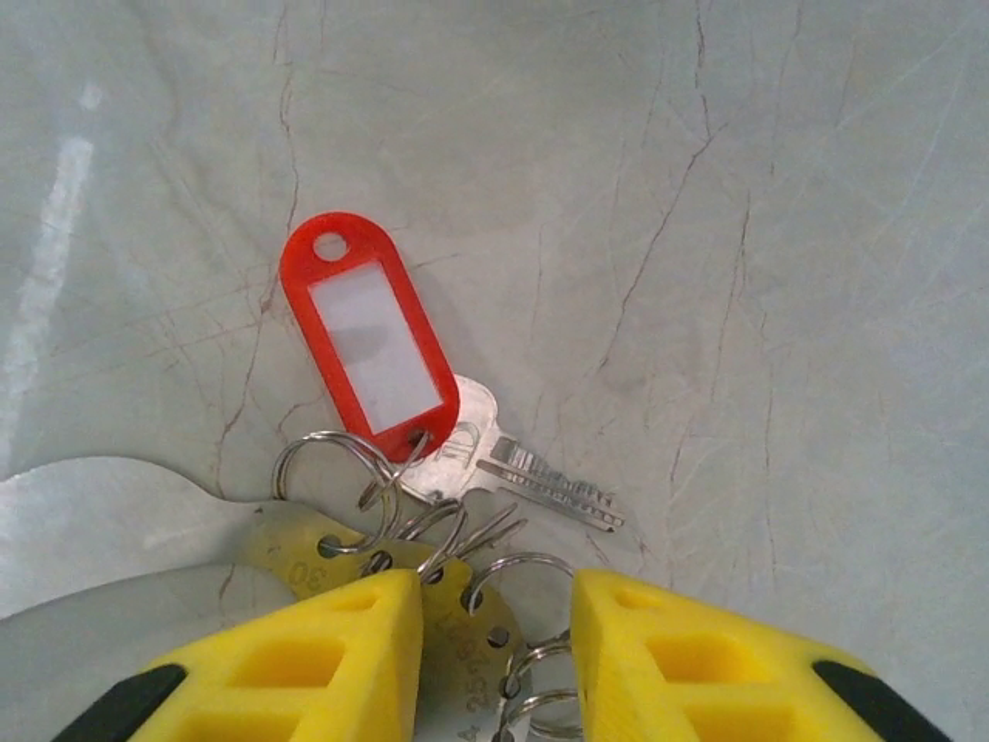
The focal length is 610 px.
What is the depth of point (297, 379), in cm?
11.2
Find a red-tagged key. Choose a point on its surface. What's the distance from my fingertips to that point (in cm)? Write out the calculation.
Where the fingertips would meet: pixel (497, 602), depth ≈ 9.3 cm
Red-tagged key: pixel (368, 336), depth ≈ 11.5 cm
Forward = object depth - fingertip depth = 11.5 - 9.3 = 2.2 cm
Right of the fingertips ≈ -2.4 cm
Down from the fingertips ≈ -4.2 cm
Straight-line distance = sqrt(forward^2 + right^2 + down^2) = sqrt(2.2^2 + (-2.4)^2 + (-4.2)^2) = 5.3 cm
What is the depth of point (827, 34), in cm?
14.7
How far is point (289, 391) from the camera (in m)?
0.111
